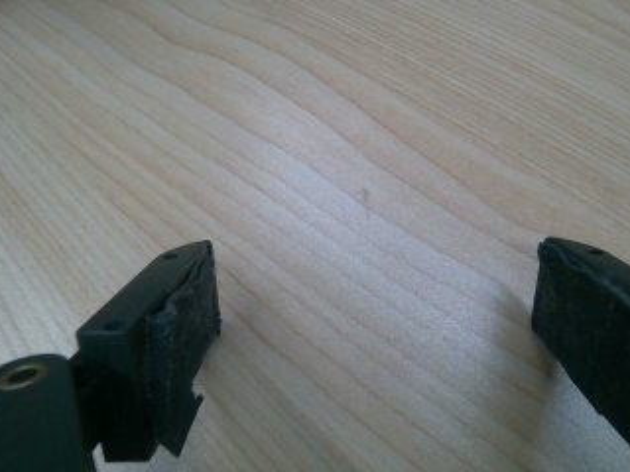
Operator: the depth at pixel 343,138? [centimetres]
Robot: approximately 13.1 centimetres
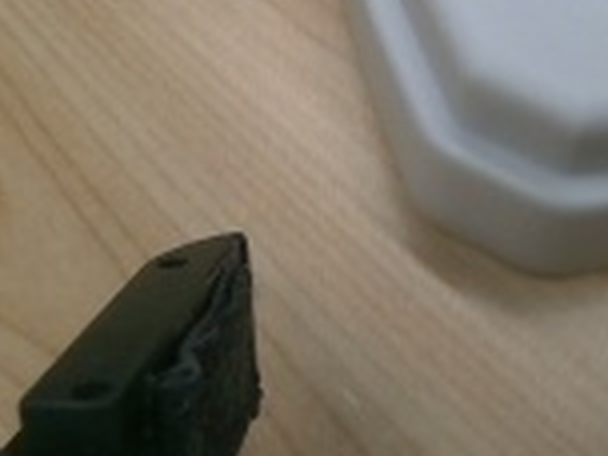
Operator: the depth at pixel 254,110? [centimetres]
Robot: approximately 14.1 centimetres
